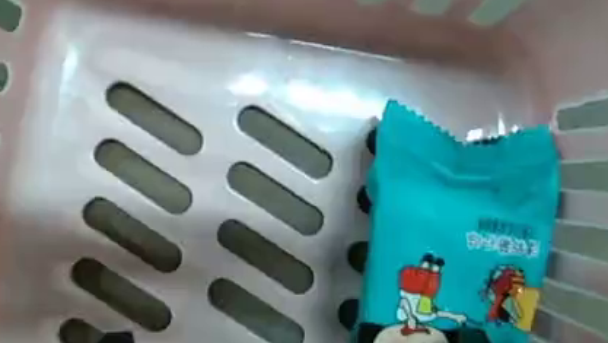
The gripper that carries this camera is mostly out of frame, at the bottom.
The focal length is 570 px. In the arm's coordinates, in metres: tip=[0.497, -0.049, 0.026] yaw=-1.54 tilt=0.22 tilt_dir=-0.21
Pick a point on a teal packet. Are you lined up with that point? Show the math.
Teal packet: pixel (446, 313)
Where the gripper would land: (299, 321)
Gap right in the picture ≈ 0.038 m
Gap up in the picture ≈ 0.009 m
Picture right, in the arm's axes = (cos(yaw), sin(yaw)) = (cos(-1.54), sin(-1.54)) = (0.031, -1.000)
Picture up, in the arm's axes = (-sin(yaw), cos(yaw)) = (1.000, 0.031)
Move = gap right * picture right + gap up * picture up = 0.038 * (0.031, -1.000) + 0.009 * (1.000, 0.031) = (0.010, -0.038) m
Target = tip + move = (0.497, -0.049) + (0.010, -0.038) = (0.507, -0.087) m
Length of the move = sqrt(0.010^2 + (-0.038)^2) = 0.039 m
Lined up (within 0.02 m)? 0.039 >= 0.02, so no
